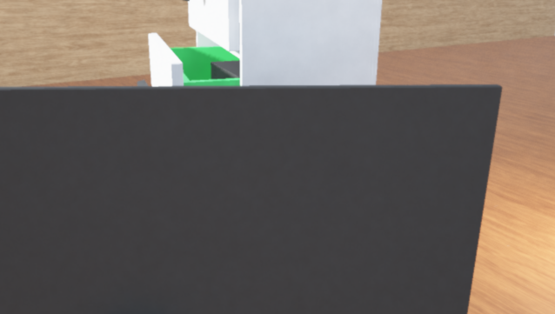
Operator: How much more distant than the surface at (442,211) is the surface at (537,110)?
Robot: Approx. 188.0 cm.
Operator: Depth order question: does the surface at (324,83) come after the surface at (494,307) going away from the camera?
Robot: No.
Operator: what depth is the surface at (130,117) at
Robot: Approx. 41.6 cm.
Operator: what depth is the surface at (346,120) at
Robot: Approx. 43.0 cm.
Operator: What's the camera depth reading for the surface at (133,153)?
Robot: Approx. 42.6 cm.
